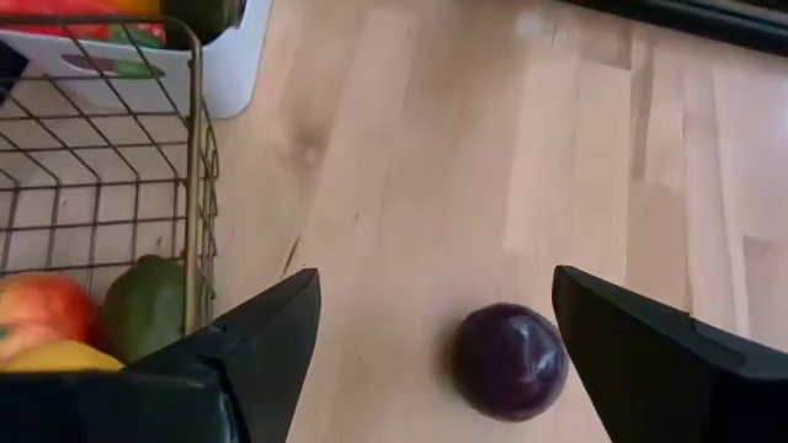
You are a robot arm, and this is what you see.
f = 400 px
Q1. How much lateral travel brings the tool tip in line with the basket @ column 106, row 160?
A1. left by 213 millimetres

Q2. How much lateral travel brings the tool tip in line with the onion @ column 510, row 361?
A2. right by 53 millimetres

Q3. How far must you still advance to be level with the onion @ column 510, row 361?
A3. about 81 millimetres

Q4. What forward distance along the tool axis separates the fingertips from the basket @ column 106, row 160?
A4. about 181 millimetres

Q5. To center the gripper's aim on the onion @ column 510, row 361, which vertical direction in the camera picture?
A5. down

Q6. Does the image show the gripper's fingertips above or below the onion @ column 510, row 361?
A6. above

